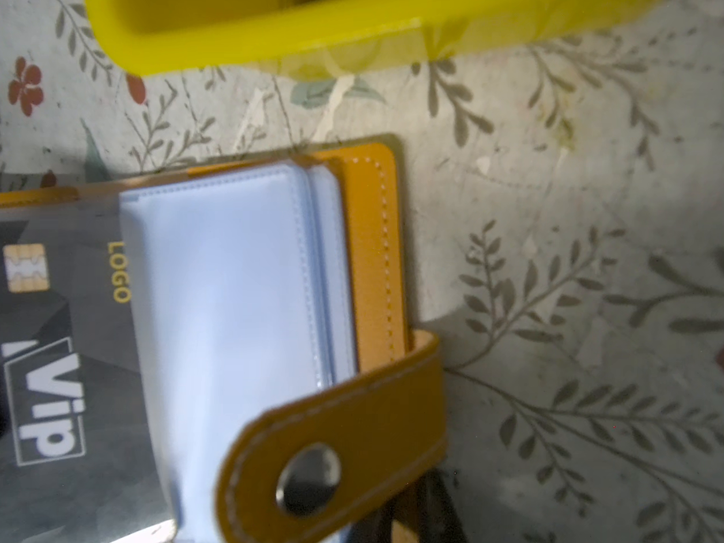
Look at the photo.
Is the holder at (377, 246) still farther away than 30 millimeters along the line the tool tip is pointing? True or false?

False.

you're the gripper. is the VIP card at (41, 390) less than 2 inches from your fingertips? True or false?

False.

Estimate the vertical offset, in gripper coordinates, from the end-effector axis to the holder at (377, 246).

The up/down move of the end effector in its own frame that lines it up with the holder at (377, 246) is 0.053 meters up.

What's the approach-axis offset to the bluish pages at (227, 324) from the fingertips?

0.020 meters along the approach axis.

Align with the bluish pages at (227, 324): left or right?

For the bluish pages at (227, 324), it's left.

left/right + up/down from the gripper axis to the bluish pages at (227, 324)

The gripper should go 0.044 meters to the left and 0.033 meters up.

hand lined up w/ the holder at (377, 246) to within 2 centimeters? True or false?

False.

